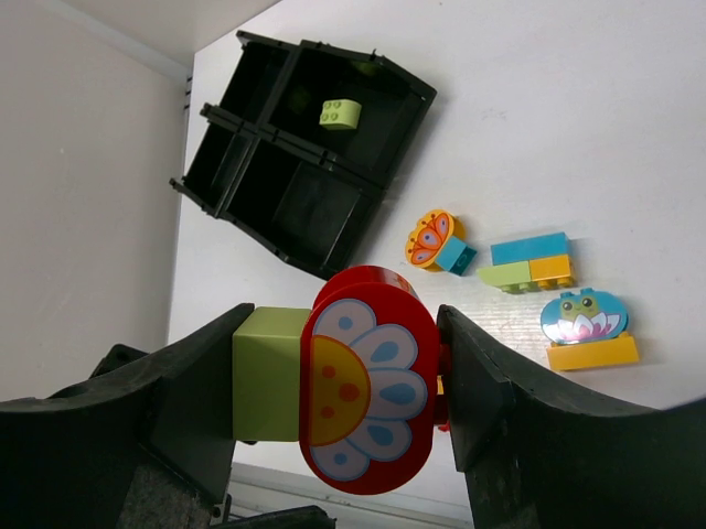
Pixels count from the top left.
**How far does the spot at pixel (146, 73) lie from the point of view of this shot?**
Estimated at 79.3 centimeters.

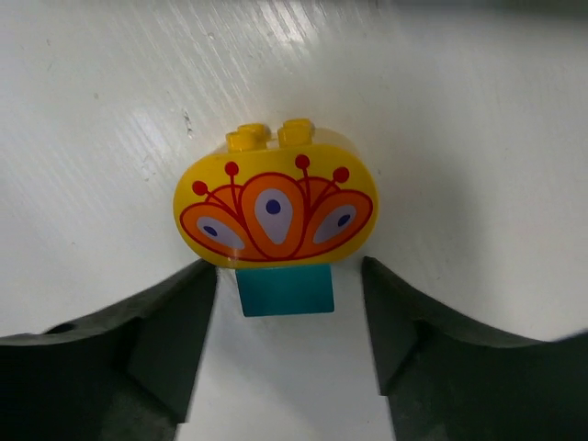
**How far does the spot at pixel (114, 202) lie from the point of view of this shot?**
Estimated at 14.3 centimeters.

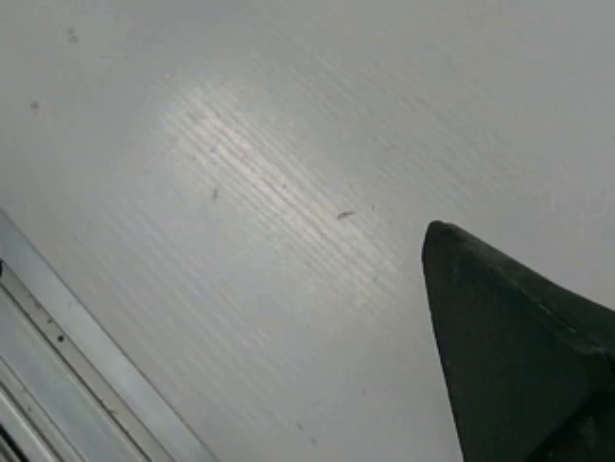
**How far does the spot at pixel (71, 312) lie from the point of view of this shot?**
Estimated at 33.2 centimeters.

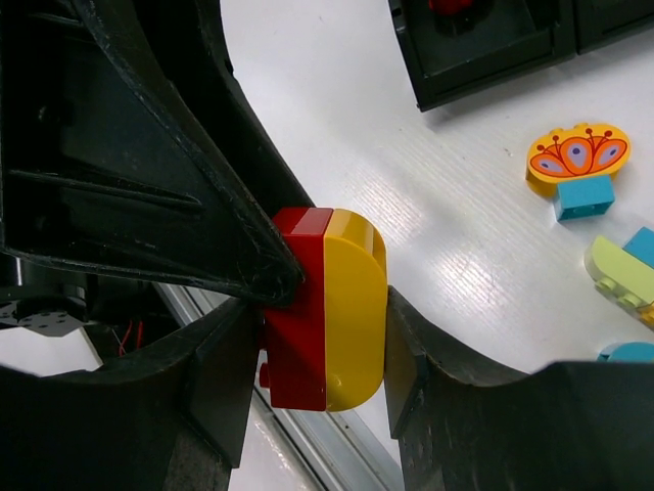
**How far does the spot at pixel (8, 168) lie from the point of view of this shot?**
Estimated at 10.1 centimeters.

